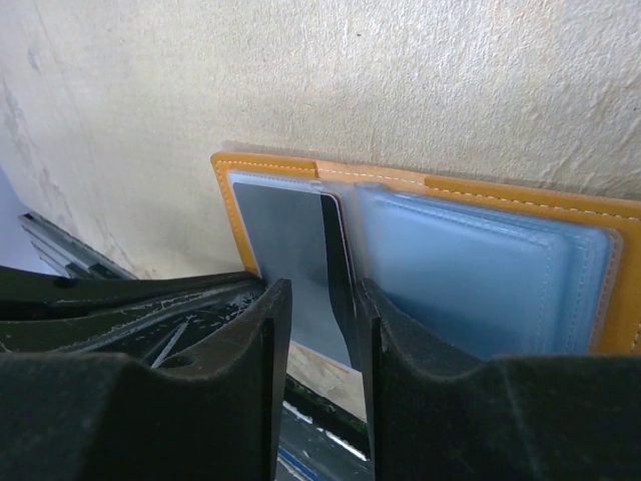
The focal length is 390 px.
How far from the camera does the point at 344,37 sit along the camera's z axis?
111mm

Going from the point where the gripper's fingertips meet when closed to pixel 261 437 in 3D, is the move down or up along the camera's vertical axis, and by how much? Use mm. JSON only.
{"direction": "down", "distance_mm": 25}

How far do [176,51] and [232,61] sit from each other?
37 millimetres

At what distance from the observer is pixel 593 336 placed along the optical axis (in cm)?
9.2

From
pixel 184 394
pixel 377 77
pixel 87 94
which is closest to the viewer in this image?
pixel 184 394

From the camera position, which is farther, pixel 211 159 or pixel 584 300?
pixel 211 159

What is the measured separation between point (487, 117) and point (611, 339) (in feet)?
0.20

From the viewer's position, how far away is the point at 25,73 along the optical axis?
0.30 metres

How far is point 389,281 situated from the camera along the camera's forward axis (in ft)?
0.42

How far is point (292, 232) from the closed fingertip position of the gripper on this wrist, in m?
0.03

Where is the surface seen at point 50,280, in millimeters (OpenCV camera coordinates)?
(-113, 14, 159)

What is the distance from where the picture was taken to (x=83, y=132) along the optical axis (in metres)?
0.28

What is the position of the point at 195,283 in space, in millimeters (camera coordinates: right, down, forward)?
(-57, 16, 172)

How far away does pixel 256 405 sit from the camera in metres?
0.08

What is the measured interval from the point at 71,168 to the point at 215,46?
260mm

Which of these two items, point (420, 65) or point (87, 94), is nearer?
point (420, 65)

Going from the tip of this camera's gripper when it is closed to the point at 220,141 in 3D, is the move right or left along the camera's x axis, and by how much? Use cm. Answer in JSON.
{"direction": "left", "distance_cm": 4.6}

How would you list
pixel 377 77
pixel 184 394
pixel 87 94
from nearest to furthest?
1. pixel 184 394
2. pixel 377 77
3. pixel 87 94

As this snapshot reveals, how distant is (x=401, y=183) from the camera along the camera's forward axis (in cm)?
11.7

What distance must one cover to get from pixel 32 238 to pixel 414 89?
2.328 feet

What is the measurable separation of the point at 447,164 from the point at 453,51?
0.094ft

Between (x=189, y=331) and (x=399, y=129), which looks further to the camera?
(x=189, y=331)

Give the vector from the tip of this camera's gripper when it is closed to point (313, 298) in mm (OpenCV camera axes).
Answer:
(-4, 6, 17)

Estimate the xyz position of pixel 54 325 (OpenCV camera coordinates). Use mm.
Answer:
(-100, 29, 142)

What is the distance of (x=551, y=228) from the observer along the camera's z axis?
88 millimetres

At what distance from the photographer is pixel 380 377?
91 millimetres

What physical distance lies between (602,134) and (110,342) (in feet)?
0.54
